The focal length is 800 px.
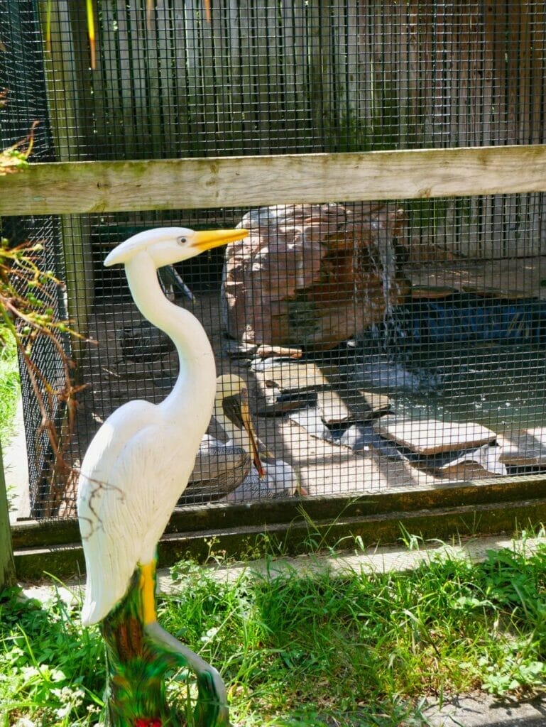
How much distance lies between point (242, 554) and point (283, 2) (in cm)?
439

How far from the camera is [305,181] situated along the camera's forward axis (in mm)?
3098

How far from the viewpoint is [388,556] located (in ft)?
11.4

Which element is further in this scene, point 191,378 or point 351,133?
point 351,133

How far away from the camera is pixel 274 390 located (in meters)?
5.68

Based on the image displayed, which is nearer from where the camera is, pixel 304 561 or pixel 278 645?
pixel 278 645

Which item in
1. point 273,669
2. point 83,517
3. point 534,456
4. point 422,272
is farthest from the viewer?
point 422,272

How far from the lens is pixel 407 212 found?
265 inches

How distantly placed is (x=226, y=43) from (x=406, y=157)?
385cm

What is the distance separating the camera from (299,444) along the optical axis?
15.5 feet

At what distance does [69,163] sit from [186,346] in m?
1.18

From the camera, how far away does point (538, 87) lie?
25.1ft

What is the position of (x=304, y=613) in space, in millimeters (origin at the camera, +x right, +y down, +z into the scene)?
(116, 933, 2996)

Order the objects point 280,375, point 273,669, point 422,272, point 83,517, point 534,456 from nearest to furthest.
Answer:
1. point 83,517
2. point 273,669
3. point 534,456
4. point 280,375
5. point 422,272

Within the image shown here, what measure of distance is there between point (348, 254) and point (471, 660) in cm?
380

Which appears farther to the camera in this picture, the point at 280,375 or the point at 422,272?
the point at 422,272

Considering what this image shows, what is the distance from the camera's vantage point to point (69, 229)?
5660mm

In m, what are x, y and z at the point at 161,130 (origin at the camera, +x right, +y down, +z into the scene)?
(-0.94, -1.97, 6.78)

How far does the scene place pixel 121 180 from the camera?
297 cm

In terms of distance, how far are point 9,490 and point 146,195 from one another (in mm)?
1645

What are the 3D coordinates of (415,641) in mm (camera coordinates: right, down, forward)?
(504, 986, 2852)

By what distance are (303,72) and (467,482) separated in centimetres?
319

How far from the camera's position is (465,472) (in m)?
4.43
